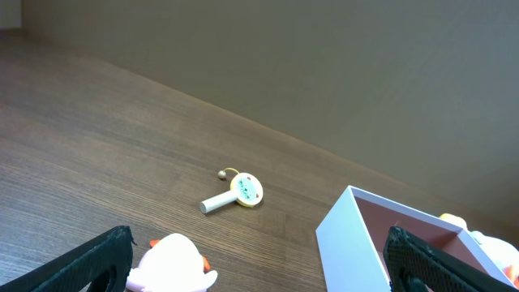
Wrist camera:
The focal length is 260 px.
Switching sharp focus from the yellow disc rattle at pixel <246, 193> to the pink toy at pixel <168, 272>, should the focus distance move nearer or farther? nearer
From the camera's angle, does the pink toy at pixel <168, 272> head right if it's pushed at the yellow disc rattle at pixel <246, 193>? yes
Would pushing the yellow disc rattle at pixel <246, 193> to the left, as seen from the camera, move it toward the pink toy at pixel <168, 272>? yes
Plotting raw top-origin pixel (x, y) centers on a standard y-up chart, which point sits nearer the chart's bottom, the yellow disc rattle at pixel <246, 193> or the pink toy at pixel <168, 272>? the yellow disc rattle
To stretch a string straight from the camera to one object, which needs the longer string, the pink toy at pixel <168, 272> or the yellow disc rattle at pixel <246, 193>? the yellow disc rattle
